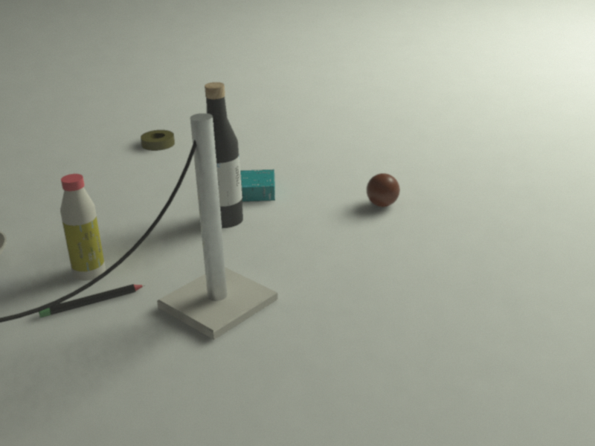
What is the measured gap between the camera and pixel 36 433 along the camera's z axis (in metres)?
0.82

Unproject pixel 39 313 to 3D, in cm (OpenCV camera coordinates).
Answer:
(-34.7, 12.1, 101.4)

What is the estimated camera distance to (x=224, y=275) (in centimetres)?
100.6

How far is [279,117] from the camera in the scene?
5.485ft

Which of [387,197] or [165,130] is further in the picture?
[165,130]

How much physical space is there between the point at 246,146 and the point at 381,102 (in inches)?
15.17

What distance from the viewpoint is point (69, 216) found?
1048 mm

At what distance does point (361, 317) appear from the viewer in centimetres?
99.8

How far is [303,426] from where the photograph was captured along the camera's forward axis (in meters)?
0.82

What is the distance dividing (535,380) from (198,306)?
43.4 centimetres

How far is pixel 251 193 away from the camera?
1302mm

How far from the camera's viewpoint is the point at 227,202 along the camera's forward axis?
1206 mm

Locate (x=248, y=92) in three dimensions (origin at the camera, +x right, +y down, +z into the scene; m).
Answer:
(-0.118, -0.317, 1.831)

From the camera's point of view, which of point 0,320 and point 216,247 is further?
point 216,247

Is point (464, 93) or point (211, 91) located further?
point (464, 93)

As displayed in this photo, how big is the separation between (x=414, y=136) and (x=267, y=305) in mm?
667

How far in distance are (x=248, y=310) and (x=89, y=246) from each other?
0.844 ft
